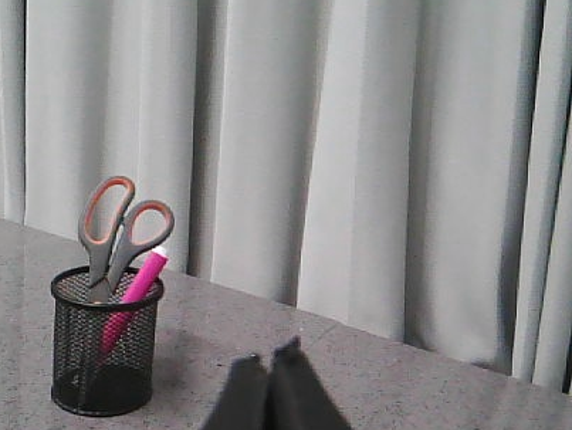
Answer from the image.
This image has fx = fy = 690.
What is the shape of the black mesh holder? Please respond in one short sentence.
The black mesh holder is cylindrical.
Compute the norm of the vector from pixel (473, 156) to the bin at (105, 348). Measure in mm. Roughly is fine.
418 millimeters
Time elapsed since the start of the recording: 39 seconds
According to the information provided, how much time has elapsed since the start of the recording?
39 seconds
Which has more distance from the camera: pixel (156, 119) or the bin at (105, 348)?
pixel (156, 119)
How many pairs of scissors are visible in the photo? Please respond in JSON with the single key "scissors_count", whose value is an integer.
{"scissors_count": 1}
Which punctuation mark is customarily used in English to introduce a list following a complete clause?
A colon
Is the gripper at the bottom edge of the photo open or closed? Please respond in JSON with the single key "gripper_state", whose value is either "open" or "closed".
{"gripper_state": "closed"}
